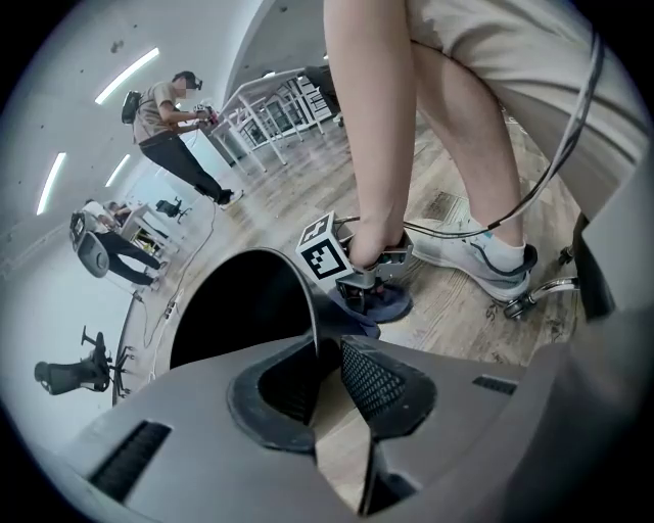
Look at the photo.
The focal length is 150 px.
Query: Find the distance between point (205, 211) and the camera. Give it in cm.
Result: Estimated at 181.6 centimeters.
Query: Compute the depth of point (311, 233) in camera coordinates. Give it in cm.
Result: The camera is 22.9 centimeters from point (311, 233).
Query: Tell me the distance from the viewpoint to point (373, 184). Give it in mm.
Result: 172 millimeters from the camera.
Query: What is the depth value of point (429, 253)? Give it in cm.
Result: 30.7 centimeters, roughly.
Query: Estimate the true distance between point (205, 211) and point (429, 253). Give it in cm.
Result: Best guess: 258.8 centimeters.
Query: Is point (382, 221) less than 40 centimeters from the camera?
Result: Yep
